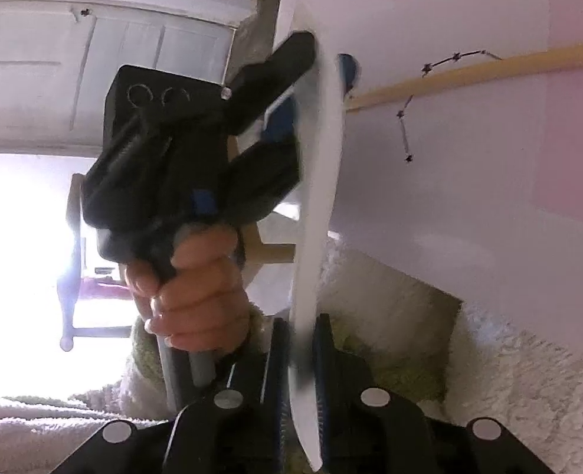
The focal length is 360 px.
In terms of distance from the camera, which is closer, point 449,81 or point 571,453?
point 571,453

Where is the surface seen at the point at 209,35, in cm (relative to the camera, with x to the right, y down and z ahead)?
(-45.8, -112.4, 176.2)

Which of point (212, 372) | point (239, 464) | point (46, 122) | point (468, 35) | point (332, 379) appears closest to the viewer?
point (239, 464)

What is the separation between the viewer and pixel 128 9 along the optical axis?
1491 mm

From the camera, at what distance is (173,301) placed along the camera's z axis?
0.582 feet

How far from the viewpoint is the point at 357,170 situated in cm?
20.8

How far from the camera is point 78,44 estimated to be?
4.745ft

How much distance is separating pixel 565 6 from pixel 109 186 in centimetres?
20.3

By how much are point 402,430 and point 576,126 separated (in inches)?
4.62

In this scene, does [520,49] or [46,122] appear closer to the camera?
[520,49]

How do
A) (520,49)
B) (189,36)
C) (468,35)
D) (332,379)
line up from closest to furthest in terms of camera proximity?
(332,379) < (520,49) < (468,35) < (189,36)

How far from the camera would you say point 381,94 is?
0.623 feet

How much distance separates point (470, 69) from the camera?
5.41 inches

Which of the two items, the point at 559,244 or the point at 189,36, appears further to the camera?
the point at 189,36

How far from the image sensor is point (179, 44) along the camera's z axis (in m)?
1.712

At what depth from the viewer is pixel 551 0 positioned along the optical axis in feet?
0.314

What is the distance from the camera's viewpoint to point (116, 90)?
0.179 metres

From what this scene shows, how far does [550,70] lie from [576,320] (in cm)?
9.4

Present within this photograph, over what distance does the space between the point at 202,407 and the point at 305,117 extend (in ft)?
0.325

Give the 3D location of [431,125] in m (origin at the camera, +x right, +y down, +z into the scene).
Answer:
(0.067, -0.054, 0.160)

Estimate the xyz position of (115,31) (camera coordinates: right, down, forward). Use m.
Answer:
(-0.923, -1.076, 1.516)

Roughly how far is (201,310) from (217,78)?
1.990 m

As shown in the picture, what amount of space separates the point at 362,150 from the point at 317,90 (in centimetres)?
9.3
